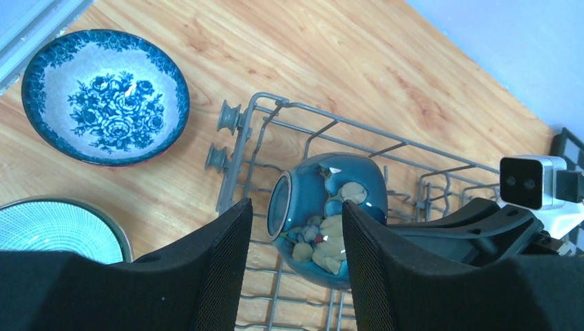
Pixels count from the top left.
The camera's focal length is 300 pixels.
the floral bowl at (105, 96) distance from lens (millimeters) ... 277
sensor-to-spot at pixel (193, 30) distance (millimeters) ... 347
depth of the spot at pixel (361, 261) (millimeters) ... 100
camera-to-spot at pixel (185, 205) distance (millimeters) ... 315
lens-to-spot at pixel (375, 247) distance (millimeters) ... 86
